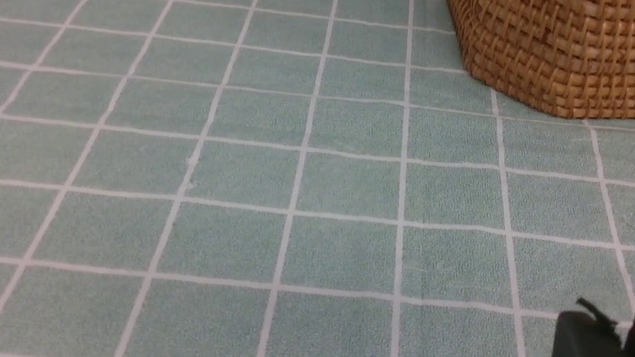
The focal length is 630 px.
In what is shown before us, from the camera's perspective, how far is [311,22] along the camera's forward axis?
38.8 centimetres

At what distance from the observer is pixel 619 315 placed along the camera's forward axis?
240 mm

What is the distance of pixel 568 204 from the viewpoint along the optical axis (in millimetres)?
284

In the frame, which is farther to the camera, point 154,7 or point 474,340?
point 154,7

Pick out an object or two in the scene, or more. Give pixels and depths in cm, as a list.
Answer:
- basket (616, 24): 28.9 cm

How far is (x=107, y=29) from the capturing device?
37.2 centimetres

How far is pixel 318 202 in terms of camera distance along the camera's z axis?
0.920ft

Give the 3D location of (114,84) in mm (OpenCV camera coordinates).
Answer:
(-104, -48, 336)

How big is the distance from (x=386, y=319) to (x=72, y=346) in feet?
0.37

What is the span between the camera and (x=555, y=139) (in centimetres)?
31.7

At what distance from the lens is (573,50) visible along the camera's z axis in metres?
0.30

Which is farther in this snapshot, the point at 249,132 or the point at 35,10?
the point at 35,10

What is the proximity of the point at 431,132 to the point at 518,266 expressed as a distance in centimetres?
9.0

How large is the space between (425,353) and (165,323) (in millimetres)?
96

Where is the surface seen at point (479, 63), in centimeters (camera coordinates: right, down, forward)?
(8.9, -6.4, 34.3)

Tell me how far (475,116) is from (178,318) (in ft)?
0.60

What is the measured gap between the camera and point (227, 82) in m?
0.34
